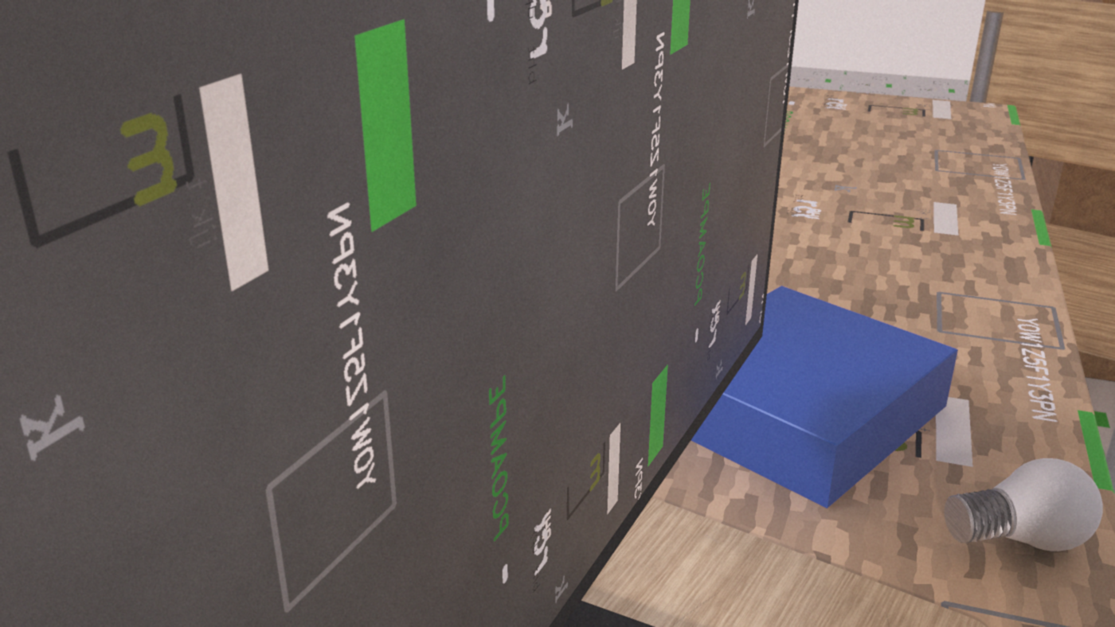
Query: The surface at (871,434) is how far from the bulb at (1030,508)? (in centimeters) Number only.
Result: 9.6
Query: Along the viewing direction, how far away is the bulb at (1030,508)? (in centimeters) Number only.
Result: 53.8
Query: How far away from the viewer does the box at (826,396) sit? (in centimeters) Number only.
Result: 61.5
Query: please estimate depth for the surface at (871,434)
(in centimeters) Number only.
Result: 60.4
